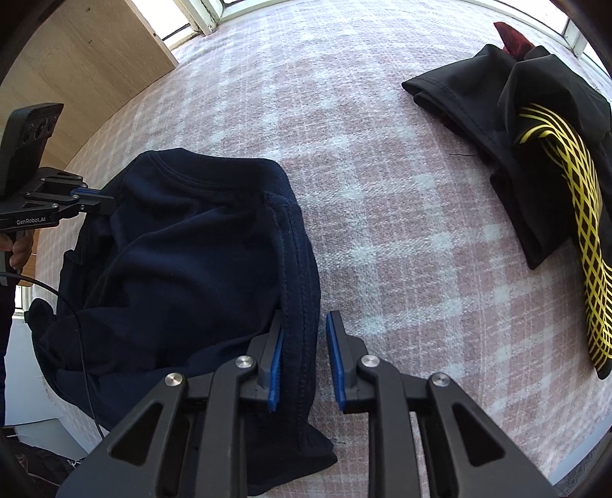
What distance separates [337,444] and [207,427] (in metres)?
0.131

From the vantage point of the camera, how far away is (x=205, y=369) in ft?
0.437

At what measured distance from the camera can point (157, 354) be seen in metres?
0.147

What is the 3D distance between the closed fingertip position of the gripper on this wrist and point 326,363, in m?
0.035

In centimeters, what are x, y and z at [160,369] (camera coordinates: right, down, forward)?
(-11.6, 8.8, 14.5)

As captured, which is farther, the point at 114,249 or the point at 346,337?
the point at 114,249

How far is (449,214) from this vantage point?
133mm

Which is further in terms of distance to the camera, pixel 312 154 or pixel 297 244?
pixel 312 154

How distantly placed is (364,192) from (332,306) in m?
0.077

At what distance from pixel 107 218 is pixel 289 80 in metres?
0.221

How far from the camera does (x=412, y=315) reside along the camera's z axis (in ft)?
0.434

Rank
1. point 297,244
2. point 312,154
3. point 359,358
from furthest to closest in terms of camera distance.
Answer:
point 312,154 → point 297,244 → point 359,358

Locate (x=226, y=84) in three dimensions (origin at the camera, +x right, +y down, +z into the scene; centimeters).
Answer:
(-8.9, -19.2, 19.8)

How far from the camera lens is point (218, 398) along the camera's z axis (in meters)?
0.059

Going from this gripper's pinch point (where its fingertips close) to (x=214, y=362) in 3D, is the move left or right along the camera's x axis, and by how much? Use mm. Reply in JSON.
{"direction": "left", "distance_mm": 61}

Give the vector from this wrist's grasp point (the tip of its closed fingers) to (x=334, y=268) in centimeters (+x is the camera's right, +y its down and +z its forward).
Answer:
(1.7, -3.0, 1.8)

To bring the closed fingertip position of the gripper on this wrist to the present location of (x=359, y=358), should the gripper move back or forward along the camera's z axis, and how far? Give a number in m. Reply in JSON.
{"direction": "back", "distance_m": 0.049}

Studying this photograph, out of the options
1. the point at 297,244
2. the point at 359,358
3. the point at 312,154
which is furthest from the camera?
the point at 312,154

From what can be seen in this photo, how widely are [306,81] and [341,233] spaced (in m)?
0.150

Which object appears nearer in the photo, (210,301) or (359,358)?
(359,358)

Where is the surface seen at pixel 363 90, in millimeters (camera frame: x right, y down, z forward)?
(48, -140, 158)

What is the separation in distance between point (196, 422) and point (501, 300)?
18.3 centimetres

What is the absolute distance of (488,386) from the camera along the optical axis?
4.34 inches

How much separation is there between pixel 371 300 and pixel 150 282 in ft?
0.520

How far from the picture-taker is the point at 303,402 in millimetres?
95

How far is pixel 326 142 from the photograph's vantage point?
0.160 meters

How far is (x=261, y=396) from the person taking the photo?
6.6cm
